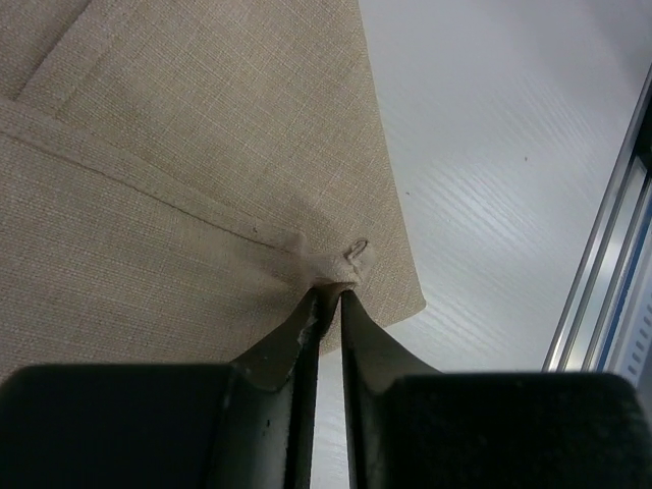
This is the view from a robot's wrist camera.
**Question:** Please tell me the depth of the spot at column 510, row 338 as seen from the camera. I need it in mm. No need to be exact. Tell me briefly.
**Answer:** Around 246mm.

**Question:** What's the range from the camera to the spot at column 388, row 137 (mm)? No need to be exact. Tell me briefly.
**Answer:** About 188mm.

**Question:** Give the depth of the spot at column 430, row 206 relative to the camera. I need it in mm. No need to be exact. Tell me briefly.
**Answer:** Roughly 204mm.

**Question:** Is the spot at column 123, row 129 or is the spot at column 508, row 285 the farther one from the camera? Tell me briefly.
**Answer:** Probably the spot at column 508, row 285.

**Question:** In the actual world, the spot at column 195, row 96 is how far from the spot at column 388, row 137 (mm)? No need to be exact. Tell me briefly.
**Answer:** approx 89mm

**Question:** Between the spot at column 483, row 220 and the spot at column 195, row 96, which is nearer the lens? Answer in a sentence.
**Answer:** The spot at column 195, row 96 is nearer.

